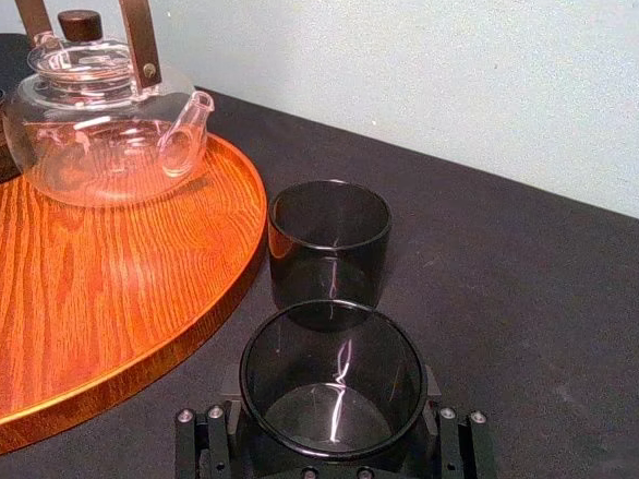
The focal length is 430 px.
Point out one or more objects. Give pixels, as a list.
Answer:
- dark glass (333, 380)

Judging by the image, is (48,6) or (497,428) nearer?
(497,428)

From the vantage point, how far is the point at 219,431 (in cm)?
14.5

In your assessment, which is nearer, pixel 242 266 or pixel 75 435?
pixel 75 435

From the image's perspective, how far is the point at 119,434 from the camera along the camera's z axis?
0.616 ft

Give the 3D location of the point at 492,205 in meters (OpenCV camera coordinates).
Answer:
(0.138, -0.027, 0.344)

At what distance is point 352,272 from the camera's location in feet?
0.710

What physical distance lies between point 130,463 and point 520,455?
16.8 centimetres

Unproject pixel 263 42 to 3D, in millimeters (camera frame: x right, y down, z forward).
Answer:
(-61, -214, 468)

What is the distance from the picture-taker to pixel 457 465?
13.9 centimetres

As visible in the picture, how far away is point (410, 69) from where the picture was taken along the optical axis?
0.392m

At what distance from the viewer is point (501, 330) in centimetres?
24.2

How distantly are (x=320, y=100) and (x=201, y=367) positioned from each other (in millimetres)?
331

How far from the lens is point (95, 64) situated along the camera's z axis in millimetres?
287

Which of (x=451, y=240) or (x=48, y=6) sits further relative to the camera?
(x=48, y=6)

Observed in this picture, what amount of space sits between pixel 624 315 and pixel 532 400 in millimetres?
96

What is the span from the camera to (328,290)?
22.2 centimetres

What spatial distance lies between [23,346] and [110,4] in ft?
1.760
